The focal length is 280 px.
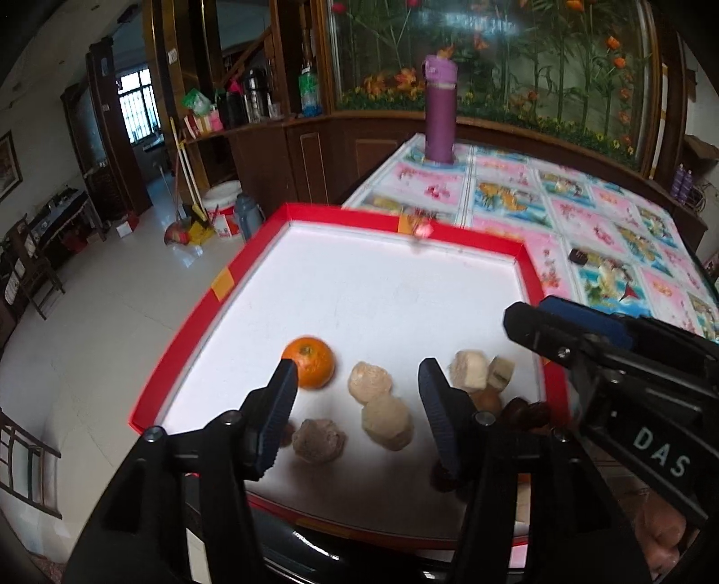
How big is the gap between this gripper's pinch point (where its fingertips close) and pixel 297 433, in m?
0.049

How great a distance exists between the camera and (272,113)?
1318mm

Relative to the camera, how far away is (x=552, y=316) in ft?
0.300

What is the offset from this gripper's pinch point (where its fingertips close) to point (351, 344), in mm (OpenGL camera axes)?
(-3, 1, -62)

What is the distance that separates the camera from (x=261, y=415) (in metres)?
0.080

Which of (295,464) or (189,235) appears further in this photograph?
(189,235)

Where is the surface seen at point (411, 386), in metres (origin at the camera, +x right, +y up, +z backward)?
(0.036, -0.058, -0.169)

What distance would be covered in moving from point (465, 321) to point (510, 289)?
0.069 meters

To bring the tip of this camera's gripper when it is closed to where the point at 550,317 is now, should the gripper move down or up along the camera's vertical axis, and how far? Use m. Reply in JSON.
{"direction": "up", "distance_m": 0.026}

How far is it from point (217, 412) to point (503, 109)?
150.6cm

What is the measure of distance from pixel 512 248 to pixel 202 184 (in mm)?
2071

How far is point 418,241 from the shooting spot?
27.2cm

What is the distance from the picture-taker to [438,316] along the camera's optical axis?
0.686 ft

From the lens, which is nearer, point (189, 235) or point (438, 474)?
point (438, 474)

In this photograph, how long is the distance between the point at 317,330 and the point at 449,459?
0.476 feet

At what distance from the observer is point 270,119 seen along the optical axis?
50.30 inches

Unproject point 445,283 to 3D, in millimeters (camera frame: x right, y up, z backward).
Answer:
(79, 11, -236)

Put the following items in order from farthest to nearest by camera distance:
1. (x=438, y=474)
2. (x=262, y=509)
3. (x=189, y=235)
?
1. (x=189, y=235)
2. (x=438, y=474)
3. (x=262, y=509)

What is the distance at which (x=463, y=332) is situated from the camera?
198mm

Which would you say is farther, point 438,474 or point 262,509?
point 438,474

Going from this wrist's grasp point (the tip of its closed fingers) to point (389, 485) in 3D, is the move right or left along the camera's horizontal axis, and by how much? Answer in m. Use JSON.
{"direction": "right", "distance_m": 0.018}

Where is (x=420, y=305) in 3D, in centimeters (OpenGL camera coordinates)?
(5.2, -0.7, -21.9)

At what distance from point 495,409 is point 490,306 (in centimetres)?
10.6

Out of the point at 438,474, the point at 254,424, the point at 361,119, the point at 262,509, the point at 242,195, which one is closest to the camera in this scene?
the point at 254,424

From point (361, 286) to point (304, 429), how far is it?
0.434ft

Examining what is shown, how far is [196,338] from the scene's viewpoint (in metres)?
0.180

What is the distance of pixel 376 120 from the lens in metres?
1.160
